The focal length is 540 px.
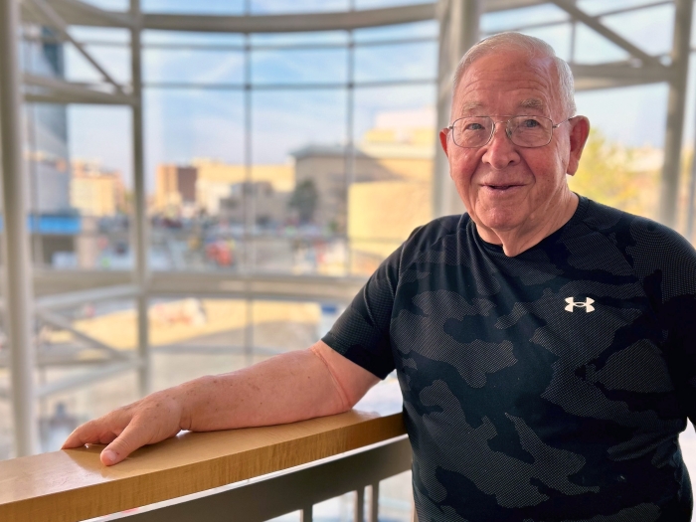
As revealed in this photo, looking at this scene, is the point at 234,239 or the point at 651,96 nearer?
the point at 651,96

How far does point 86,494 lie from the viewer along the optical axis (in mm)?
811

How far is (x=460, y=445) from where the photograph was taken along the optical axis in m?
1.13

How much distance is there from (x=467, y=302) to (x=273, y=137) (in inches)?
305

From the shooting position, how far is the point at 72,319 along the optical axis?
341 inches

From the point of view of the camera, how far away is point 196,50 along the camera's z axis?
8484 mm

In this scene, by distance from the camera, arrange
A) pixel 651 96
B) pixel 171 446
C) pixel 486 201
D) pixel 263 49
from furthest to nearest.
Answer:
pixel 263 49
pixel 651 96
pixel 486 201
pixel 171 446

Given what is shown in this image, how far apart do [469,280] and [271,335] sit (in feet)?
26.2

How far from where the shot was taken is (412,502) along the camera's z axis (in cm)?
133

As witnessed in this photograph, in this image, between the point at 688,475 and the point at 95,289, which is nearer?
the point at 688,475

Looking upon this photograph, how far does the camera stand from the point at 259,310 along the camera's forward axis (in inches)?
348

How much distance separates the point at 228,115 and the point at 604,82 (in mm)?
5385

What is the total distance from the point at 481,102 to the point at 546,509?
84 centimetres

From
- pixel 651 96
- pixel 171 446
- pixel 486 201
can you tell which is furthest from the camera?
pixel 651 96

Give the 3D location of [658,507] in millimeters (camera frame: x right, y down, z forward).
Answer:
(602, 478, 1048)

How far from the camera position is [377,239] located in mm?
8500

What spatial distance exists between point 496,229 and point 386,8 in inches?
297

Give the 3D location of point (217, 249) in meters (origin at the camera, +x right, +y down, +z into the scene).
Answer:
(-2.11, -0.19, 8.74)

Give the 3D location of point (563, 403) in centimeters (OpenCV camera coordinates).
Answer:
(42, 28, 105)

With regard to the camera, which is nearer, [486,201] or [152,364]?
[486,201]

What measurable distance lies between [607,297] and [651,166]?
21.7 ft

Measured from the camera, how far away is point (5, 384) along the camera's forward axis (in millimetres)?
7098

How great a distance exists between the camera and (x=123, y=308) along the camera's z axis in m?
8.79
